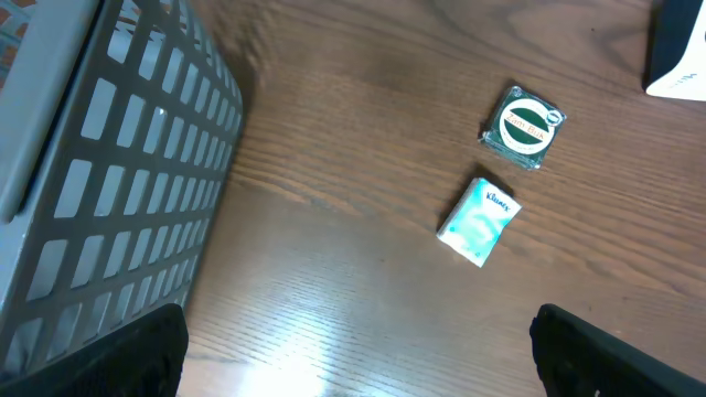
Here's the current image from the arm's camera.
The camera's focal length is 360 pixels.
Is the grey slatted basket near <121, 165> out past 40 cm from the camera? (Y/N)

N

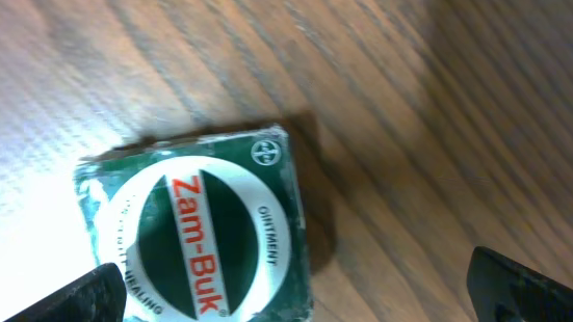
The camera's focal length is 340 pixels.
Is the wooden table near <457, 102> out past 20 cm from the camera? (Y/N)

N

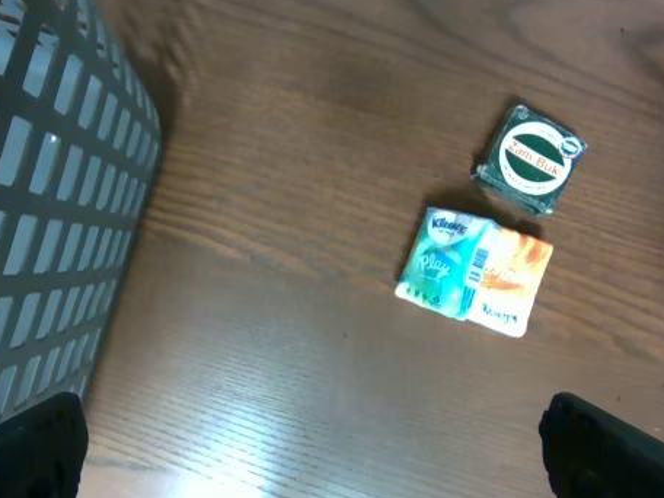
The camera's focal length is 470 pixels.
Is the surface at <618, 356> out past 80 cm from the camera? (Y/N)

N

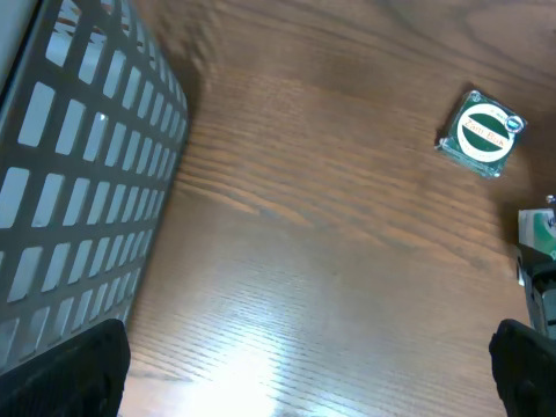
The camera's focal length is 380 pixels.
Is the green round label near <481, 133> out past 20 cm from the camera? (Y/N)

Y

